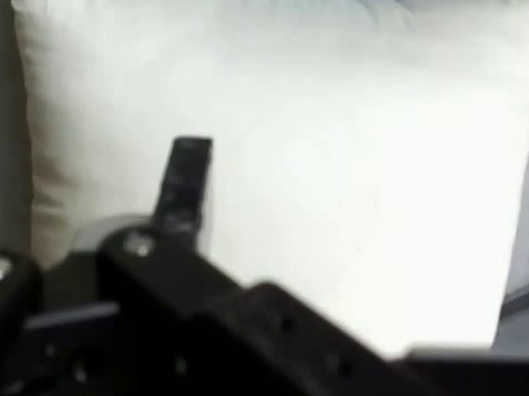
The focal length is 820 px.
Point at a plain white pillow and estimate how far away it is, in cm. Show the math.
Location: (290, 106)
Edges: (30, 131), (523, 168)
Span in the image = √((523 - 30)² + (168 - 131)²) = 494 px
Real span ≈ 24.7 cm
Distance from the camera = focal length · real span / span in the image = 820 · 24.7 / 494 = 41.0 cm
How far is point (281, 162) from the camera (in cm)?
37.5
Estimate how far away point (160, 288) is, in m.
0.11
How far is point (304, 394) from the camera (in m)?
0.08
